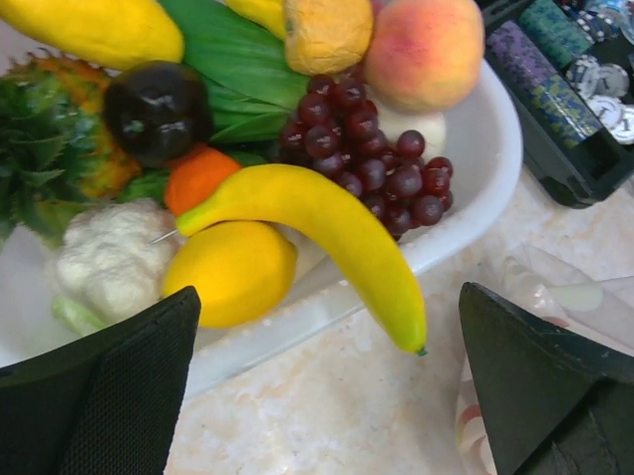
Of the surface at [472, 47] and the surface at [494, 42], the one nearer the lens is the surface at [472, 47].
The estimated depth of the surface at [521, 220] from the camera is 17.1 inches.
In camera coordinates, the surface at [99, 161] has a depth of 10.7 inches.
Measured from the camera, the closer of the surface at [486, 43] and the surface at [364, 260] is the surface at [364, 260].
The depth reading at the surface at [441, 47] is 9.9 inches.
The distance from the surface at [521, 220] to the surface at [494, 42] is 7.0 inches.
